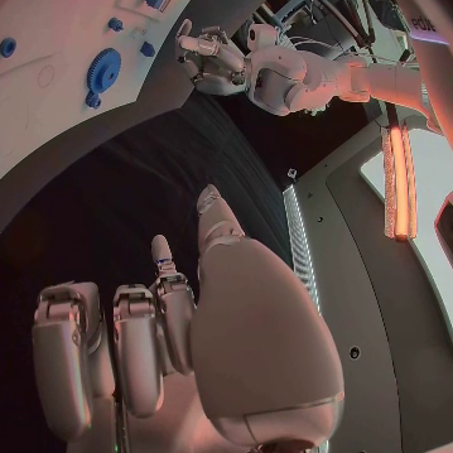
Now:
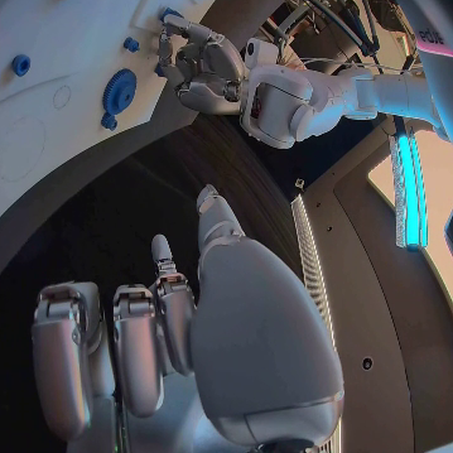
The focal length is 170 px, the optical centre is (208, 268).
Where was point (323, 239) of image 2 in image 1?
[314, 229]
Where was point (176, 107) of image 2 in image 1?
[164, 89]
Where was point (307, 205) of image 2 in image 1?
[298, 195]
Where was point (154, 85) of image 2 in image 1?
[140, 64]
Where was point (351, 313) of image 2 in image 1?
[339, 303]
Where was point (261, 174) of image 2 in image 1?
[253, 163]
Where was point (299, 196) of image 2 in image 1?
[291, 186]
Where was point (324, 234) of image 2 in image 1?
[315, 224]
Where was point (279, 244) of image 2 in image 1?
[270, 233]
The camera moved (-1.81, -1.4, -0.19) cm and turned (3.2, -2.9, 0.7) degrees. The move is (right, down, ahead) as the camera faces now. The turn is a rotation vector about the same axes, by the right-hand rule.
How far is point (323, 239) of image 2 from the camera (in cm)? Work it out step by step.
In image 1: (314, 229)
Lens distortion: too large to triangulate
Estimated depth ~ 165.4 cm
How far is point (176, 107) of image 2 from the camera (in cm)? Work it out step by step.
In image 1: (164, 89)
Lens distortion: too large to triangulate
Estimated depth ~ 41.1 cm
